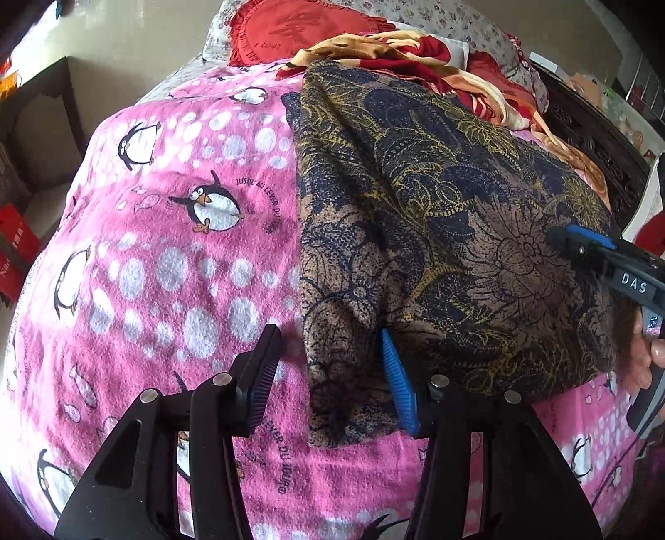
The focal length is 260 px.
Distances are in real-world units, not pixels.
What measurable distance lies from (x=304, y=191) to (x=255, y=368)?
0.09 metres

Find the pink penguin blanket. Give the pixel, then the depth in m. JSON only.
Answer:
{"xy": [166, 258], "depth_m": 0.117}

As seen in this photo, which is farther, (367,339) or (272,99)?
(272,99)

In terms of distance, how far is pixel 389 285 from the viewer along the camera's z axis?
119 millimetres

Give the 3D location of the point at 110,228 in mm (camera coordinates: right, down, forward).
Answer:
(-140, -28, 118)

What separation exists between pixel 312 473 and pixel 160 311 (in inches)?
4.21

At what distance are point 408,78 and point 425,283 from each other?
267 mm

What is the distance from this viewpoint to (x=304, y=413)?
10.7 cm

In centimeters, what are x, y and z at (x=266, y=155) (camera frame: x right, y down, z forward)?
(-4.5, -8.5, 16.8)

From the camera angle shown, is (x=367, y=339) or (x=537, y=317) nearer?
(x=367, y=339)

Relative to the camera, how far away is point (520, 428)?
49 mm

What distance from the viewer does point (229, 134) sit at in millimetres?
165

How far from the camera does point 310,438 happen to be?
0.10 m

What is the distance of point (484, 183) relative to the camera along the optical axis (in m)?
0.16

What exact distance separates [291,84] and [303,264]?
0.666 ft

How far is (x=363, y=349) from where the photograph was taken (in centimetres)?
10.9

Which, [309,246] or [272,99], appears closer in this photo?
[309,246]

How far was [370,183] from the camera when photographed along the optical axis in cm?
13.3
